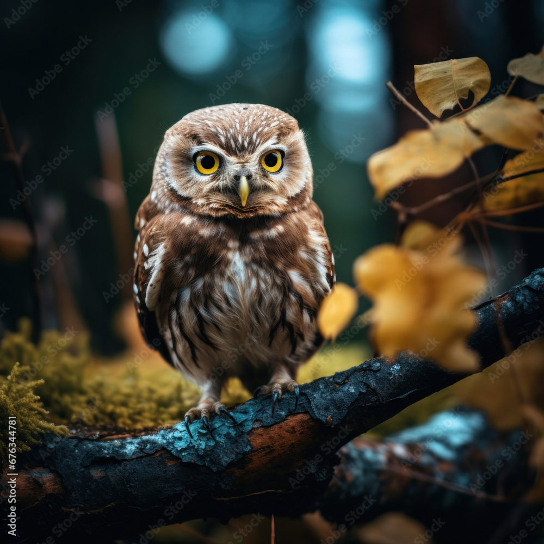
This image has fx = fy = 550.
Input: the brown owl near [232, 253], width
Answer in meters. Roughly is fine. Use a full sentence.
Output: The width of the brown owl near [232, 253] is 0.12 m.
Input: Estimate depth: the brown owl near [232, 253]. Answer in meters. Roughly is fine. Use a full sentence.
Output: The z-distance from the camera to the brown owl near [232, 253] is 0.33 m.
